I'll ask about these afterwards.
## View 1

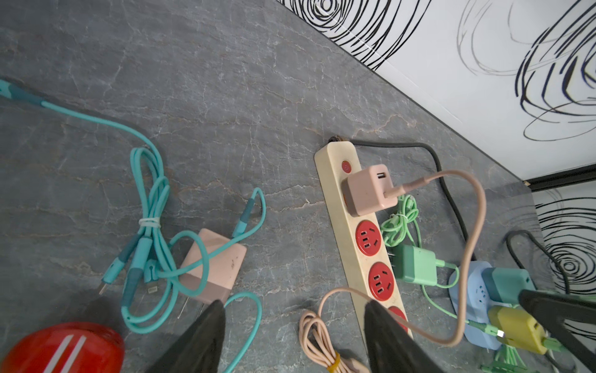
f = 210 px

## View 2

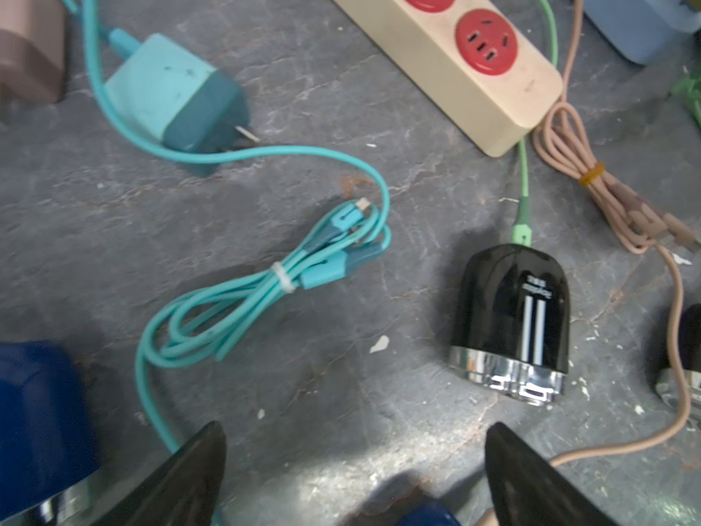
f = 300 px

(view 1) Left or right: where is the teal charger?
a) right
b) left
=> a) right
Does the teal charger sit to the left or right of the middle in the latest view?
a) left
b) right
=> a) left
